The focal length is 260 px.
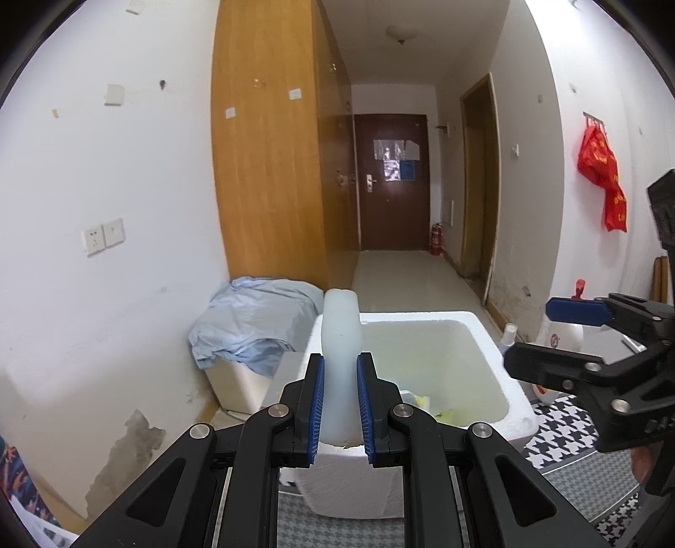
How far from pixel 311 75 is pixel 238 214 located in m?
0.830

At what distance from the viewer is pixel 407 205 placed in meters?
3.489

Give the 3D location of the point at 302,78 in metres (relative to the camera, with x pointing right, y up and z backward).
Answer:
(-0.182, 1.048, -0.937)

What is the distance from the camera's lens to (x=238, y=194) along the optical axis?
1.230 m

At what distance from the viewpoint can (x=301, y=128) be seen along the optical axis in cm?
105.6

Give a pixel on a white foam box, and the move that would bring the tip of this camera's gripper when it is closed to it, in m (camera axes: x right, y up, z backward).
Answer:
(486, 337), offset (0.145, -0.009, -0.095)

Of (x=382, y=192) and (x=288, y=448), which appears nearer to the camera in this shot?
(x=288, y=448)

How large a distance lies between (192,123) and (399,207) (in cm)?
307.0

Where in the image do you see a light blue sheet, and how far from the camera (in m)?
(253, 324), 1.059 m

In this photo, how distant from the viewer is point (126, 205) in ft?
2.151

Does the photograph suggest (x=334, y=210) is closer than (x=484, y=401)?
No

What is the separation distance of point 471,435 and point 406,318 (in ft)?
0.700

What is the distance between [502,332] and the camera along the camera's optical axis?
5.505ft

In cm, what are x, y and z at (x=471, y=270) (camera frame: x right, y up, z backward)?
(148.4, 25.1, -264.5)

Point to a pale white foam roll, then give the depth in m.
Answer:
[341,337], 0.132 m

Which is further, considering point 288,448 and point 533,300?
point 533,300

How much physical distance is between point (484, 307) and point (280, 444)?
7.729ft

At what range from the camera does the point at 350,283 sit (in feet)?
8.221

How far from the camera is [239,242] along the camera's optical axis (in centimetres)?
134.9

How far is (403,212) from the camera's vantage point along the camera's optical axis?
3546 mm

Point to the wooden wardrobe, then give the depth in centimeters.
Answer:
(270, 169), 116.1 centimeters
